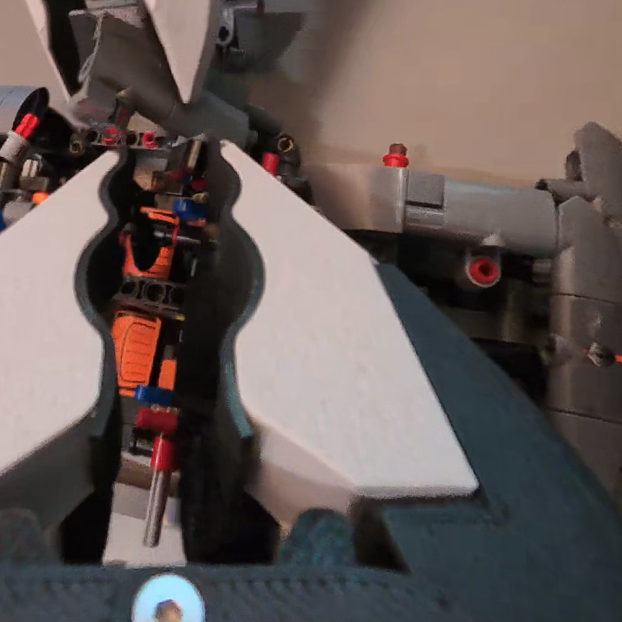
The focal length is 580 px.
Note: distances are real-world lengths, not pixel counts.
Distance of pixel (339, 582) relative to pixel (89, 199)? About 3.0 in.
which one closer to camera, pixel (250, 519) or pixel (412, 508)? Pixel (412, 508).
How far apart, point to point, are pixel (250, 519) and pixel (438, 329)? About 2.8 in.
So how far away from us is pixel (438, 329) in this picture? About 3.6 in.
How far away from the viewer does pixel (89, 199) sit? About 4.0 in.
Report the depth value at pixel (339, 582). About 2.3 in.
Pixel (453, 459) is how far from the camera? About 3.0 in.
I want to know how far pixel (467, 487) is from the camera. About 2.9 in.
